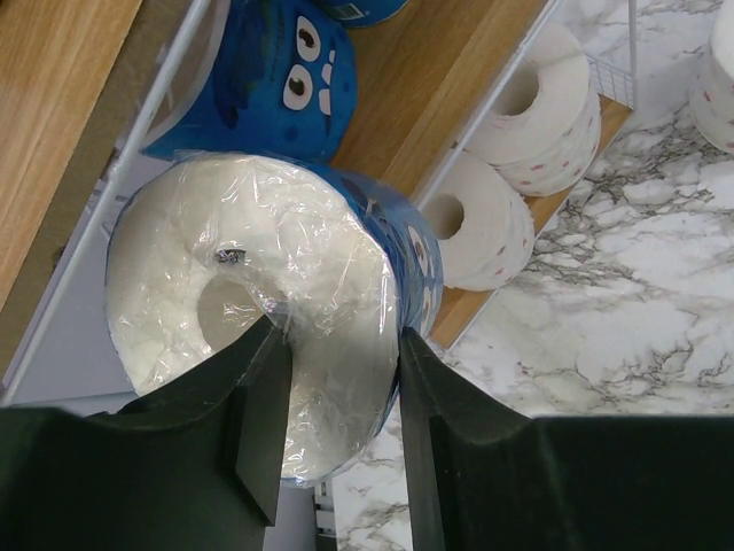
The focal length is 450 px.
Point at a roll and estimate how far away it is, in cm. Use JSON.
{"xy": [231, 240], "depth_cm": 12.5}
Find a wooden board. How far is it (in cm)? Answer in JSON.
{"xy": [429, 62], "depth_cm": 24.7}
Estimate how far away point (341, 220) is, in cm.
12.0
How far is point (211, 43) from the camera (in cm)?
18.2
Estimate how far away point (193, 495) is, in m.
0.056
